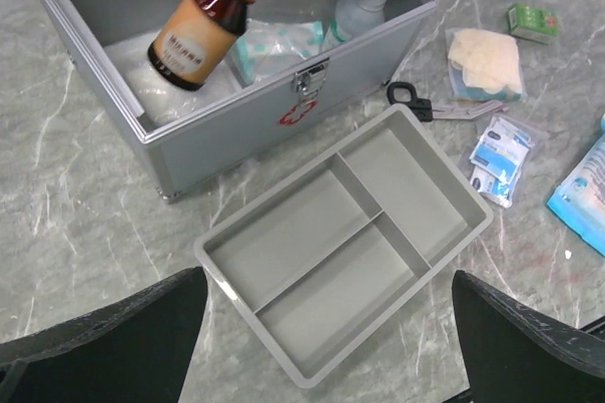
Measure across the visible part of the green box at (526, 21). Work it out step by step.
True span: about 6.4 cm
Endpoints: (507, 17), (557, 29)
Apparent span = sqrt((557 - 507)^2 + (29 - 17)^2) = 51 px
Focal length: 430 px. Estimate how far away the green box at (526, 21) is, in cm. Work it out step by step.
Depth = focal length * true span / apparent span = 430 * 6.4 / 51 = 54.0 cm
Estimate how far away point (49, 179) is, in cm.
34.6
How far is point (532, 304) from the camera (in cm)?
43.2
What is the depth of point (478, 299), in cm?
12.2
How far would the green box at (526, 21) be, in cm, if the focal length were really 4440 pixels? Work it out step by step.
Depth = focal length * true span / apparent span = 4440 * 6.4 / 51 = 557.2 cm
